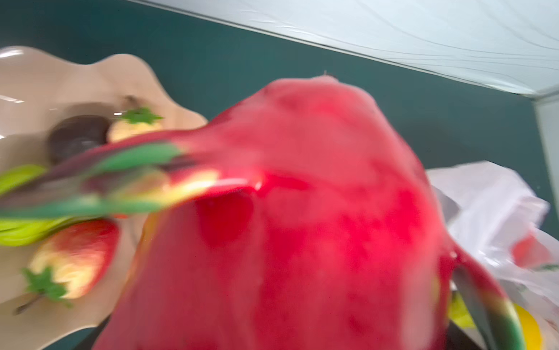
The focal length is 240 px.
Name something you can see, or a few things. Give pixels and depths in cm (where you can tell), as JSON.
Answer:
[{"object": "green fruit", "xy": [9, 223]}, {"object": "dish", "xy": [41, 75], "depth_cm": 21.5}, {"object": "dark brown round fruit", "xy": [77, 136], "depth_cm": 20.7}]

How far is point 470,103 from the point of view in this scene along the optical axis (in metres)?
0.543

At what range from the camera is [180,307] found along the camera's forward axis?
5.9 cm

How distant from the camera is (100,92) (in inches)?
9.53

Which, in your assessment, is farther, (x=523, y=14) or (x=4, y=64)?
(x=523, y=14)

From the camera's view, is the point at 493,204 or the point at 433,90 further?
the point at 433,90

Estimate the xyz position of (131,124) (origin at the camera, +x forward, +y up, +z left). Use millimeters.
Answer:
(217, 44, 137)

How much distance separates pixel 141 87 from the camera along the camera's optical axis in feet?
0.809

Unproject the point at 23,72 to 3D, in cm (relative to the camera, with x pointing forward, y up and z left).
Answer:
(20.6, 8.6, 23.1)

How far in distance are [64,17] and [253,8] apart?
230mm

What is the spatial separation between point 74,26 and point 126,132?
0.181 metres

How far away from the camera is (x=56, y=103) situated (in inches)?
9.20

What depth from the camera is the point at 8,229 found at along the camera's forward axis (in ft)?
0.614

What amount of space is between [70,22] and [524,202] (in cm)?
61.9

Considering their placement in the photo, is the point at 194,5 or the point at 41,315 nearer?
the point at 41,315

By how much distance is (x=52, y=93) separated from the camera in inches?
8.99

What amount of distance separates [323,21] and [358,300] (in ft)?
1.258

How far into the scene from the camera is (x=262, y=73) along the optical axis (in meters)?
0.360
